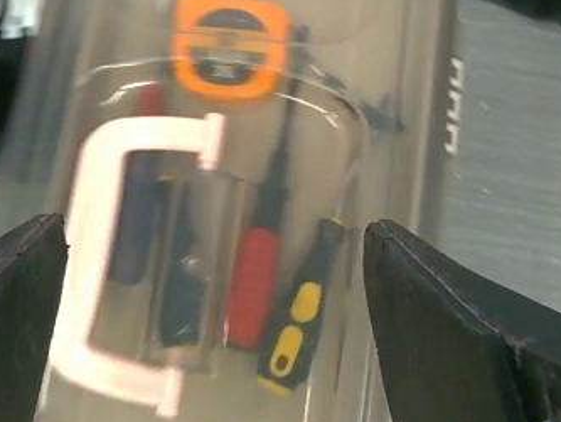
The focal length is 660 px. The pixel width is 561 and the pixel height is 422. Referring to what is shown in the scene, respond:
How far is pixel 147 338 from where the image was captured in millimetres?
269

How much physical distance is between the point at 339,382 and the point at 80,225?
0.405ft

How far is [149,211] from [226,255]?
0.038 metres

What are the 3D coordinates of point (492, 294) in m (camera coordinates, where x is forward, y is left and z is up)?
(0.102, -0.031, -0.012)

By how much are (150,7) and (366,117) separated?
0.116 meters

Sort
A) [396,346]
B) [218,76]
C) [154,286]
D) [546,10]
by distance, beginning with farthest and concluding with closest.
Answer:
1. [546,10]
2. [218,76]
3. [154,286]
4. [396,346]

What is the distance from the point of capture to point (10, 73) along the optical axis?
0.370m

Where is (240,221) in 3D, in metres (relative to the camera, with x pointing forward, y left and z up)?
(0.284, 0.018, -0.004)

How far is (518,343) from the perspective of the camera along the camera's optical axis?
0.270ft

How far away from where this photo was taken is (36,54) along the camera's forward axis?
31.1 centimetres

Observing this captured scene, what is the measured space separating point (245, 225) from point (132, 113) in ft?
0.241

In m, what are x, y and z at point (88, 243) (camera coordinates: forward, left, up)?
(0.271, 0.080, -0.014)

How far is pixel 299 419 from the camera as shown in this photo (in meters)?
0.270

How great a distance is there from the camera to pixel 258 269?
0.919 feet

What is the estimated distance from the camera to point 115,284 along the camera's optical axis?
27.0 centimetres

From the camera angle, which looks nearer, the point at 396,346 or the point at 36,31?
the point at 396,346

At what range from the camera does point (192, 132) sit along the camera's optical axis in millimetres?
281

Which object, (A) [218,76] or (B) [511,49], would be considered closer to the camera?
(A) [218,76]

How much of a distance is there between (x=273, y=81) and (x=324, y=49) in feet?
0.090

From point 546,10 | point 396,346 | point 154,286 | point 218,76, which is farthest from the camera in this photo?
point 546,10

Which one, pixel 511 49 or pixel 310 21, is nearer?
pixel 310 21

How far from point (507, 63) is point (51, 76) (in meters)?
0.348

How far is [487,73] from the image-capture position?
504 mm
